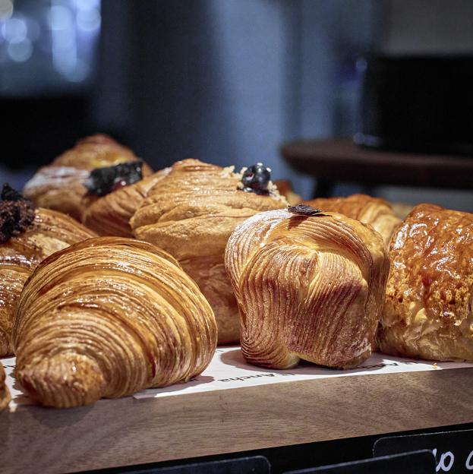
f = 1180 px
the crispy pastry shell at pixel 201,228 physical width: 9 centimetres
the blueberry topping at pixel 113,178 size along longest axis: 4 centimetres
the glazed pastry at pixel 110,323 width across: 10 centimetres
